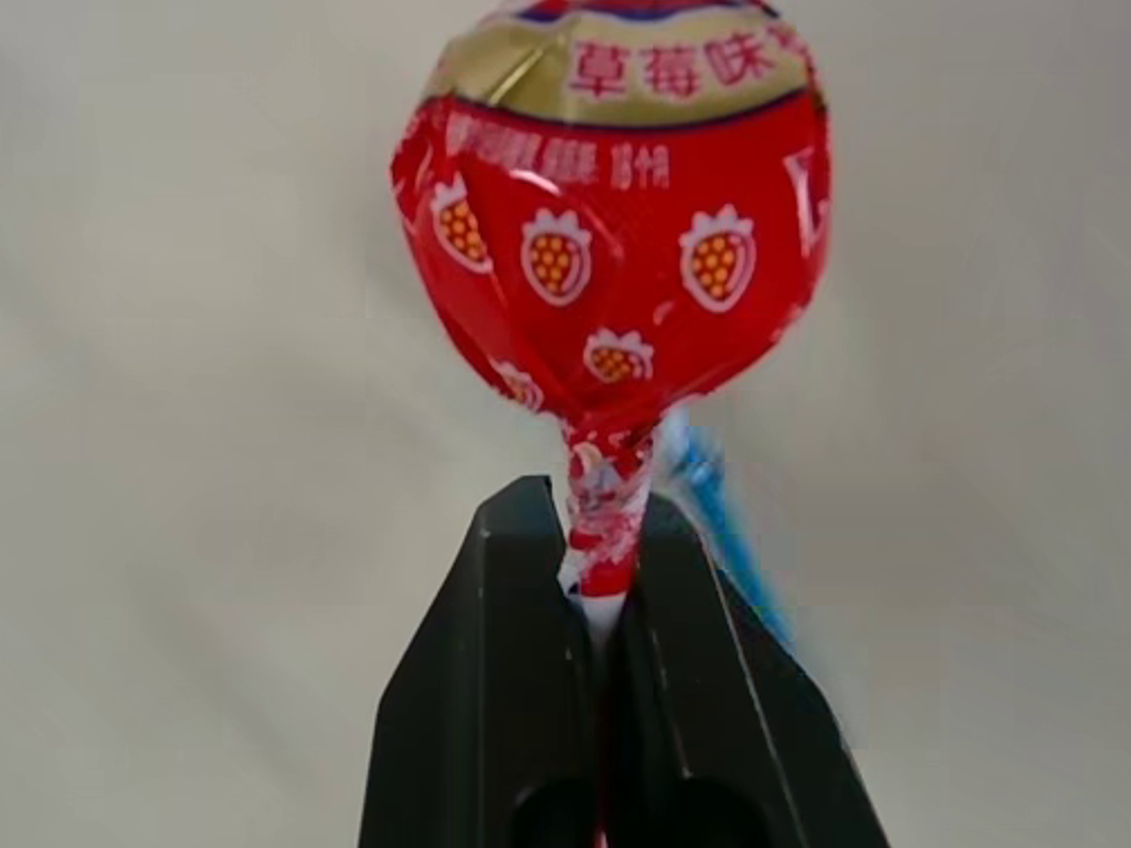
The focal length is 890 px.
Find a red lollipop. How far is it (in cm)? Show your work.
Position in the image: (611, 167)
Edge pixels: (461, 351), (829, 179)
Span in the image = sqrt((829 - 461)^2 + (351 - 179)^2) = 406 px
Real span: about 2.9 cm
Depth = focal length * real span / span in the image = 890 * 2.9 / 406 = 6.4 cm
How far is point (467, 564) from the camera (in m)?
0.072
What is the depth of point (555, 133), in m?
0.061
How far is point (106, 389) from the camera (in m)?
0.121
